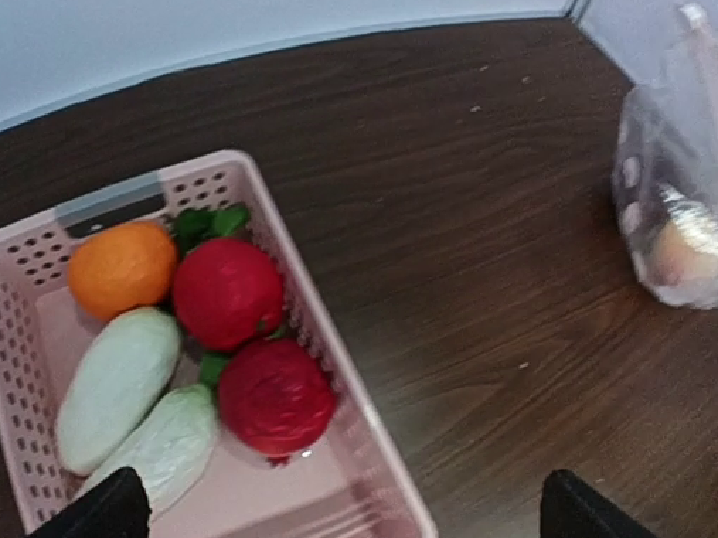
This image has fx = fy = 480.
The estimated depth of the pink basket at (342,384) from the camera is 0.274 meters.
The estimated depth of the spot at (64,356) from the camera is 0.314 meters.
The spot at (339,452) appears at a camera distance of 0.315 meters.
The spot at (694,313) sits 0.427 meters from the camera.
